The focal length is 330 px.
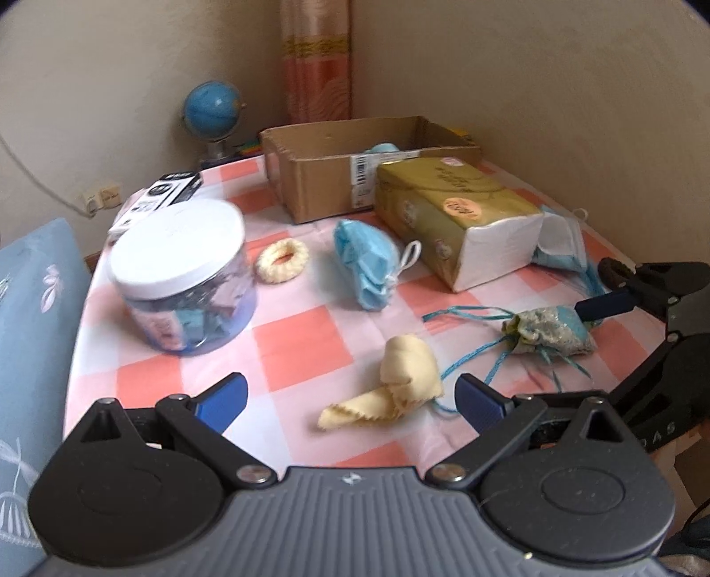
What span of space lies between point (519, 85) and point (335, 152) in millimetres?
301

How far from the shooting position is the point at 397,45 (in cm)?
57.9

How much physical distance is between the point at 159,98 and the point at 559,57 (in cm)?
122.0

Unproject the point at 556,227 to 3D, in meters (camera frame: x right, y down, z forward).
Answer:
(0.182, -0.062, 0.249)

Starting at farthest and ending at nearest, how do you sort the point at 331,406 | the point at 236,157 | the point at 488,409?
the point at 236,157 > the point at 331,406 > the point at 488,409

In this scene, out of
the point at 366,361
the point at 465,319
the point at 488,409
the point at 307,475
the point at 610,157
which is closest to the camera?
the point at 307,475

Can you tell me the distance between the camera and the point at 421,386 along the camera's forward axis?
162mm

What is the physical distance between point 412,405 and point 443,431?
0.025m

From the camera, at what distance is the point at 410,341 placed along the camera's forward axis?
0.181m

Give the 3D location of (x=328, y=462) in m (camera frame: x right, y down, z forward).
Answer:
(-0.012, 0.086, 0.157)

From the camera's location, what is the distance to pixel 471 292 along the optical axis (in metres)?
0.252

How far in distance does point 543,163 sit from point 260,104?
3.587 ft

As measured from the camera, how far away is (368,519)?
4.8 centimetres

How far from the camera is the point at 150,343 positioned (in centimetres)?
21.6

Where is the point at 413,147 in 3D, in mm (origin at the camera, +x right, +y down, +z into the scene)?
(92, -223, 450)

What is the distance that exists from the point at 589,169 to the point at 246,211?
1.432 feet

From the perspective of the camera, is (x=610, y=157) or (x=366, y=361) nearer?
(x=366, y=361)

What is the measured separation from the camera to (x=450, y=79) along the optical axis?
49.5 centimetres

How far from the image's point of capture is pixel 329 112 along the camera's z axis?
84.4 cm

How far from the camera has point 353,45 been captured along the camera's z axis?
73.7 centimetres

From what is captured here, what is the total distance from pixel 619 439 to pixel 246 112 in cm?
136.0

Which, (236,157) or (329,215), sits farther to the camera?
(236,157)

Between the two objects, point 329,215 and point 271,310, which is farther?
point 329,215
